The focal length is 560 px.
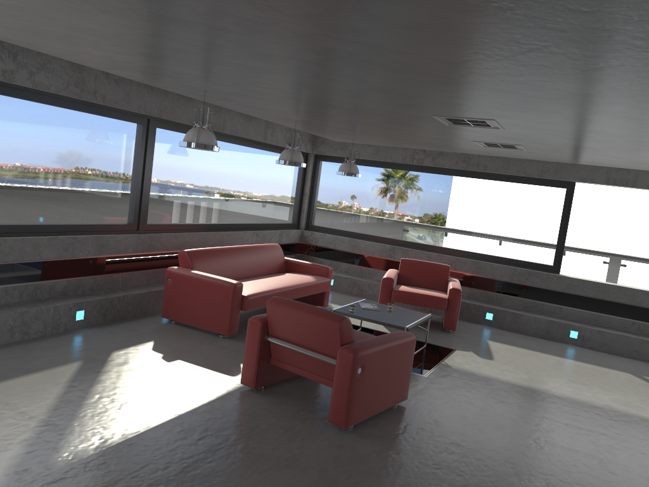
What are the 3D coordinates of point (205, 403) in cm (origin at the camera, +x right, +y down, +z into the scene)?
(-97, 131, 461)

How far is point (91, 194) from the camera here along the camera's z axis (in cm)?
655

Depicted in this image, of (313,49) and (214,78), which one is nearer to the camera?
(313,49)

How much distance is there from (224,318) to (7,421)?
277 cm

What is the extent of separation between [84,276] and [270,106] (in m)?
2.91

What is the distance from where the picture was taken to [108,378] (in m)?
4.85

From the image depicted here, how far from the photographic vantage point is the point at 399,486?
12.1 ft

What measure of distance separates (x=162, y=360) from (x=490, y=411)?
10.4 feet

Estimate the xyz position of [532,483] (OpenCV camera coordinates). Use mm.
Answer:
(1476, 1701, 3986)

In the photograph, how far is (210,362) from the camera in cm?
561

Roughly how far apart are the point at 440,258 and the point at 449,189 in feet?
4.02

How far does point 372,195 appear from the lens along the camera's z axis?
1051 centimetres

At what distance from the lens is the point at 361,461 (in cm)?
398

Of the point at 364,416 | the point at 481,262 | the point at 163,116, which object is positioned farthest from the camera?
the point at 481,262

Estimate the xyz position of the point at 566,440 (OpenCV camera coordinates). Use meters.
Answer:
(2.09, 1.69, 4.84)

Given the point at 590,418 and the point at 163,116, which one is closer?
the point at 590,418

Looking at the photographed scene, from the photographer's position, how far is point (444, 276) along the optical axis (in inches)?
352

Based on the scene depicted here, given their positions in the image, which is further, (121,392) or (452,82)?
(121,392)

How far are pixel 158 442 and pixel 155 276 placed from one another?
3.93 m

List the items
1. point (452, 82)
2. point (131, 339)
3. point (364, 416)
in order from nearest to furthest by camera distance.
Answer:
point (452, 82), point (364, 416), point (131, 339)

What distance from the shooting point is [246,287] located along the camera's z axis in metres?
6.94

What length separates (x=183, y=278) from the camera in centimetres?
666

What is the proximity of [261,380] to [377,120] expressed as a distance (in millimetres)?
2905
